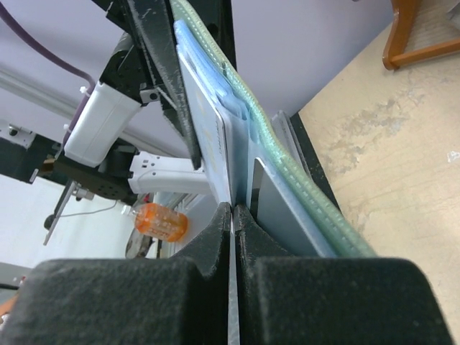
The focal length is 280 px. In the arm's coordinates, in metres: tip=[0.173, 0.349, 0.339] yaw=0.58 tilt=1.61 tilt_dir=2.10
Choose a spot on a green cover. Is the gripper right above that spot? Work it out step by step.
Green cover: pixel (326, 211)
Where the gripper would land: right of the picture
Error right in the picture: about 0.057 m (measured parallel to the ground, though from here the point appears left of the landing spot)
Error up in the picture: about -0.039 m
Picture right, in the arm's axes = (cos(yaw), sin(yaw)) = (cos(0.58), sin(0.58)) = (0.836, 0.548)
Picture up, in the arm's axes = (-sin(yaw), cos(yaw)) = (-0.548, 0.836)
Move = error right * picture right + error up * picture up = 0.057 * (0.836, 0.548) + (-0.039) * (-0.548, 0.836) = (0.069, -0.001) m
Target = tip + move = (0.173, 0.349) + (0.069, -0.001) = (0.242, 0.348) m
Length of the move = sqrt(0.069^2 + (-0.001)^2) = 0.069 m
Lined up (within 0.02 m)? 0.069 >= 0.02, so no
